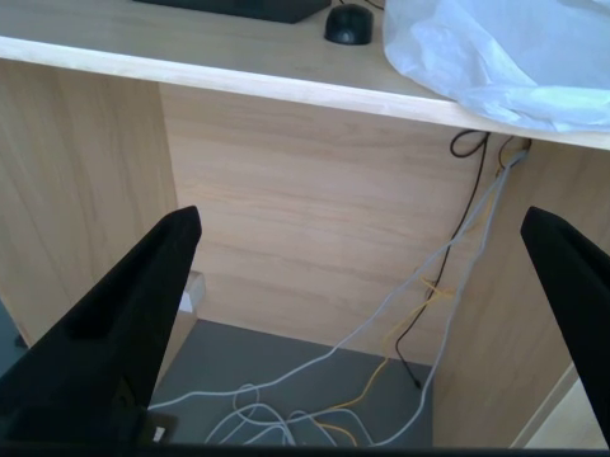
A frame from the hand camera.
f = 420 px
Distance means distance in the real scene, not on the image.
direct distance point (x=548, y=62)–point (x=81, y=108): 25 in
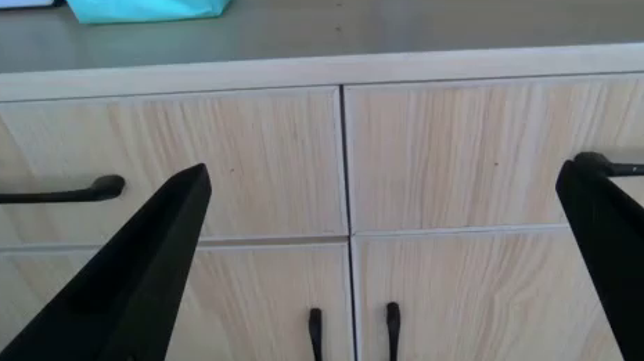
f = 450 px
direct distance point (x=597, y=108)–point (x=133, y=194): 12 in
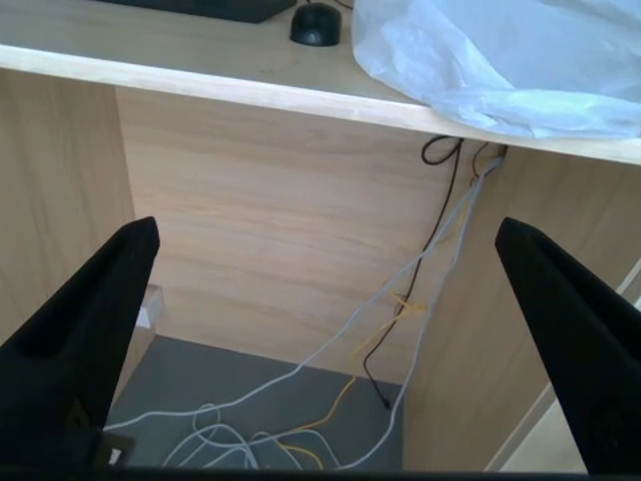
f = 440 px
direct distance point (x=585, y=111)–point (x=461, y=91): 3 in
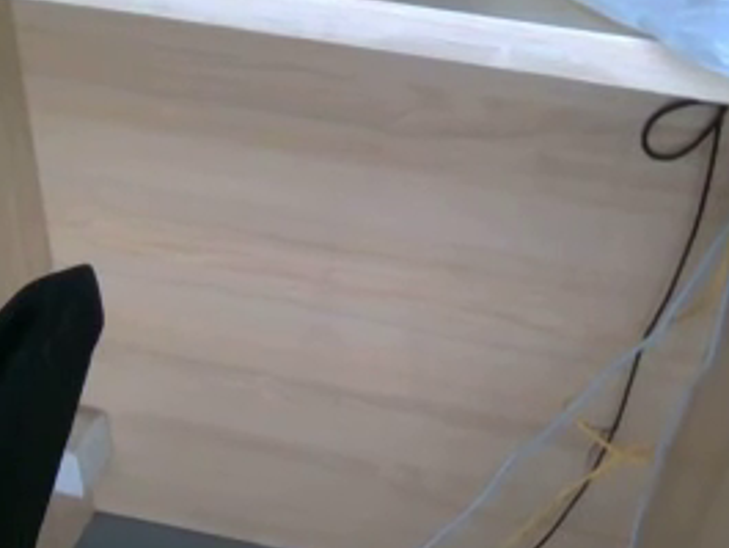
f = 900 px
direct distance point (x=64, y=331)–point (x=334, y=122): 28 in
